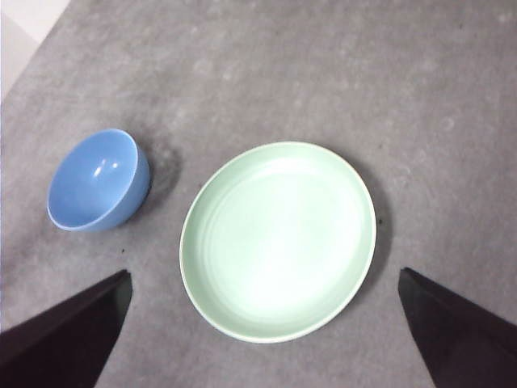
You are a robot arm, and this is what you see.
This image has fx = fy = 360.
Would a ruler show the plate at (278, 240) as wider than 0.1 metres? Yes.
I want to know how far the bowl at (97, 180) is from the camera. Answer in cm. 49.4 centimetres or so.
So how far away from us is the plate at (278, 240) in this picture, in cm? Close to 36.4 centimetres.
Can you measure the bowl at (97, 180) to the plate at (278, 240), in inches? 11.0 inches or so.
